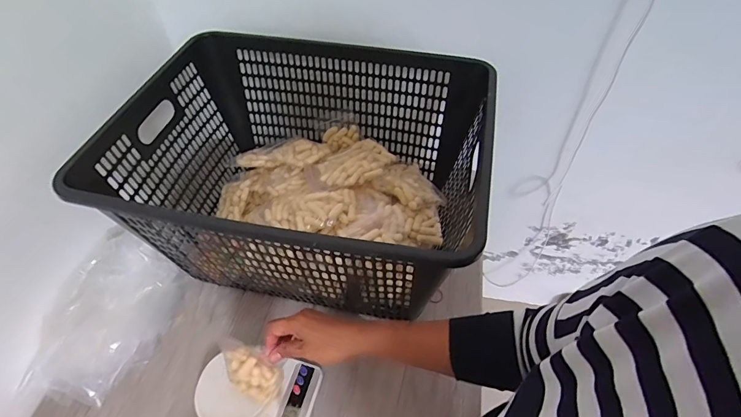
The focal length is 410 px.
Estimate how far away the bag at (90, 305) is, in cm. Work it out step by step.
Opposite edges: (125, 229), (21, 399)
Actual size ≈ 32.4 cm
Size in the image = sqrt((125 - 21)^2 + (399 - 229)^2) = 199 px
Depth = focal length * actual size / size in the image = 410 * 32.4 / 199 = 66.8 cm
